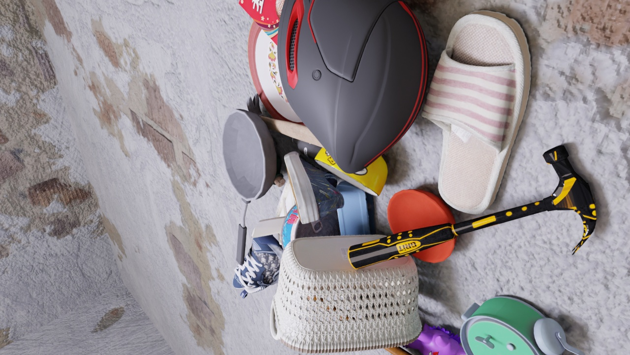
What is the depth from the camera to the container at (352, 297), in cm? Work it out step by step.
Edges: (272, 300), (417, 299)
Actual size across the view ≈ 23.9 cm
Apparent size = √((417 − 272)² + (300 − 299)²) = 145 px
Focal length ≈ 450 px
Depth = focal length × actual size ÷ apparent size = 450 × 23.9 ÷ 145 = 74.2 cm
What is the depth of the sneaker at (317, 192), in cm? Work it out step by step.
Edges: (286, 154), (325, 215)
Actual size across the view ≈ 12.7 cm
Apparent size = √((325 − 286)² + (215 − 154)²) = 72 px
Depth = focal length × actual size ÷ apparent size = 450 × 12.7 ÷ 72 = 79.4 cm
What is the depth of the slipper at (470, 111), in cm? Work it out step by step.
Edges: (506, 15), (445, 201)
Actual size across the view ≈ 24.2 cm
Apparent size = √((506 − 445)² + (201 − 15)²) = 196 px
Depth = focal length × actual size ÷ apparent size = 450 × 24.2 ÷ 196 = 55.6 cm
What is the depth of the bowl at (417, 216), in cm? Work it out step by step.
Edges: (422, 190), (422, 260)
Actual size across the view ≈ 10.8 cm
Apparent size = 260 − 190 = 70 px
Depth = focal length × actual size ÷ apparent size = 450 × 10.8 ÷ 70 = 69.4 cm
